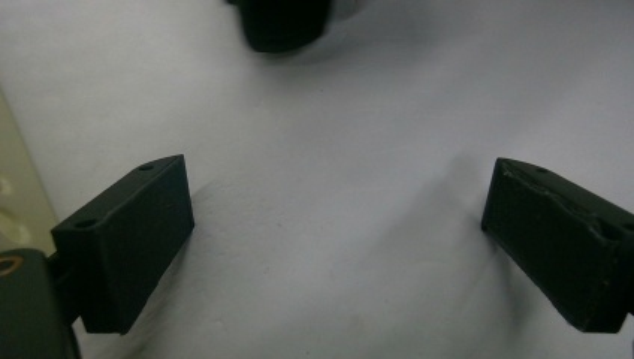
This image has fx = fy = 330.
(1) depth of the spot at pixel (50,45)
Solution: 12.4 centimeters.
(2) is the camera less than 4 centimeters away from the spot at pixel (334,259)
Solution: No.
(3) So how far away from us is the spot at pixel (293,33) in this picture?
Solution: 12.2 centimeters.
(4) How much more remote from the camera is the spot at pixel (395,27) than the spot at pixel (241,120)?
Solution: 2.1 centimeters.
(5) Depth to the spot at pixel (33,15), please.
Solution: 13.0 centimeters.
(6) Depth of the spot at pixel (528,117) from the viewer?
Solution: 11.9 centimeters.
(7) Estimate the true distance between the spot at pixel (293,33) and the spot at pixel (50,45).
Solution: 9.4 centimeters.
